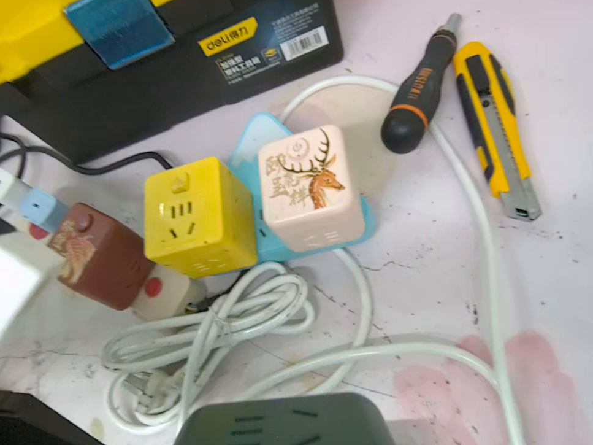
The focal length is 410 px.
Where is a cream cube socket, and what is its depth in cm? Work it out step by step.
Position in the image: (314, 216)
Endpoints: (262, 202), (353, 179)
Span in pixels = √((353 - 262)² + (202 - 179)²) = 94 px
Physical span ≈ 5.6 cm
Distance = focal length × physical span / span in pixels = 410 × 5.6 / 94 = 24.4 cm
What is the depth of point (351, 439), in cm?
8.9
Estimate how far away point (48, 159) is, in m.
0.517
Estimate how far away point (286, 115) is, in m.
0.404
